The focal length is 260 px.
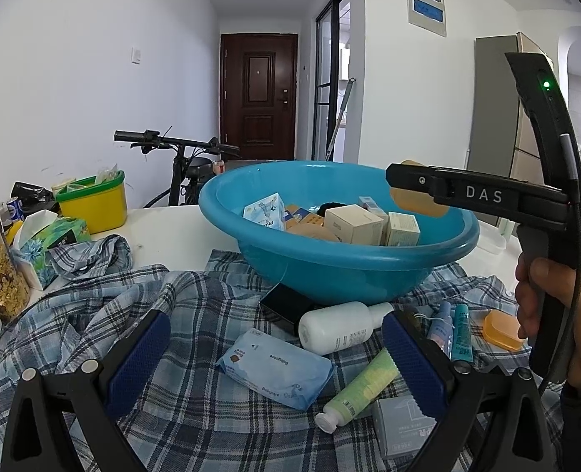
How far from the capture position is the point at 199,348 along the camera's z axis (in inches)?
7.72

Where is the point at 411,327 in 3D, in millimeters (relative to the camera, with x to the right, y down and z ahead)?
(50, 37, 92)

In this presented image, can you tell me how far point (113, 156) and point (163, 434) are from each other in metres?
1.140

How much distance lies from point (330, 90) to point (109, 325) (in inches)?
102.86

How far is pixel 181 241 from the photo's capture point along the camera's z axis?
0.369m

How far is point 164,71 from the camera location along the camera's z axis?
4.215ft

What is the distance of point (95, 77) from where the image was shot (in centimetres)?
62.1

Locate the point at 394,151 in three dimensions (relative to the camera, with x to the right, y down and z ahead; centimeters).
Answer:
(68.4, -54.7, 151.4)

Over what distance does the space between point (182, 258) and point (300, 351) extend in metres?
0.221

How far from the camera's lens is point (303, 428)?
14.4 centimetres

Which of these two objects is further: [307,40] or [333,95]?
[307,40]

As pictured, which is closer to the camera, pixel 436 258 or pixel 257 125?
pixel 436 258

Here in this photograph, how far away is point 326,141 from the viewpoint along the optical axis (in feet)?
8.736

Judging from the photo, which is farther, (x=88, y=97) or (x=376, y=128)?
(x=376, y=128)

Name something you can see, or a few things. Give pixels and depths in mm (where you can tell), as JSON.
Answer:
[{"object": "green tube", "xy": [359, 391], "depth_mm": 154}, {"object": "white bottle", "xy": [339, 328], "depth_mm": 193}, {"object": "plaid shirt", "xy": [201, 423], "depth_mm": 139}, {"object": "orange soap box", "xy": [501, 330]}, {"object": "blue wipes pack", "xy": [274, 367], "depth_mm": 171}]

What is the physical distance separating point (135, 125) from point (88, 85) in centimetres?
46.1

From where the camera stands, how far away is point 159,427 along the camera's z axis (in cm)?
12.7

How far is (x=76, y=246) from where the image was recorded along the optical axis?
27.0 centimetres
